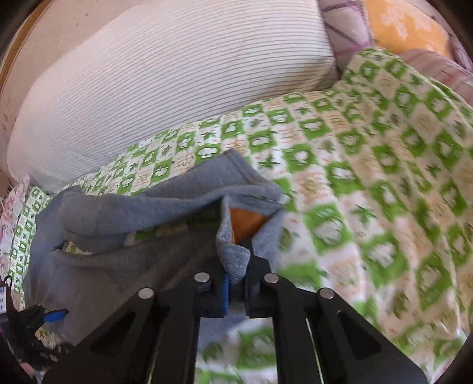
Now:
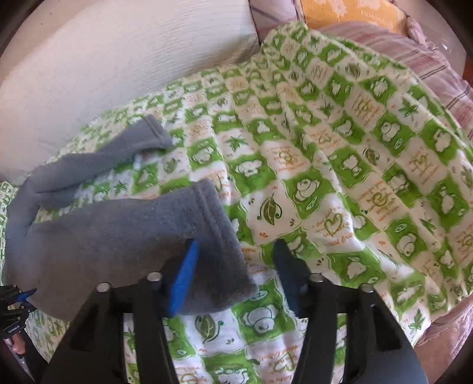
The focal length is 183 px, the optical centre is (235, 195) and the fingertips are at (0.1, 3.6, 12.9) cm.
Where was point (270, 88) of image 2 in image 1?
[375, 133]
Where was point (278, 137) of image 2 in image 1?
[403, 211]
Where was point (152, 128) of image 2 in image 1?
[243, 173]
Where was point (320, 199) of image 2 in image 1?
[440, 293]
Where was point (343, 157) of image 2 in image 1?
[452, 236]
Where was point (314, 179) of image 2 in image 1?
[434, 267]
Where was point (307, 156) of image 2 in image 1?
[430, 239]
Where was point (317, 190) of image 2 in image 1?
[437, 281]
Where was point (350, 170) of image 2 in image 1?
[458, 254]
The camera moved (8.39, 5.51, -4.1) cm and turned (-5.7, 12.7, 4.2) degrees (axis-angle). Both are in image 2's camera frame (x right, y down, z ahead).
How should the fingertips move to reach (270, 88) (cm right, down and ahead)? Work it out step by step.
In image 1: (375, 133)
Lens distortion: too large to triangulate
Depth by eye: about 24.8 cm
Right of the camera: about 5.4 cm
Down from the camera: about -16.8 cm
From the fingertips = (right, down, depth) - fingertips = (5.4, -16.8, 24.8) - (0.1, 3.6, 12.9) = (5.3, -20.4, 11.9) cm
If I closed now, would that point be between the fingertips? no
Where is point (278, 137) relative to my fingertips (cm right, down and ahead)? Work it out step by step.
In image 1: (403, 211)
Lens distortion: too large to triangulate
Depth by eye: about 19.3 cm
Right of the camera: about 4.7 cm
Down from the camera: about -6.5 cm
From the fingertips = (right, down, depth) - fingertips = (4.7, -6.5, 19.3) - (0.1, 3.6, 12.9) = (4.6, -10.1, 6.4) cm
If I closed now, would that point be between the fingertips? no
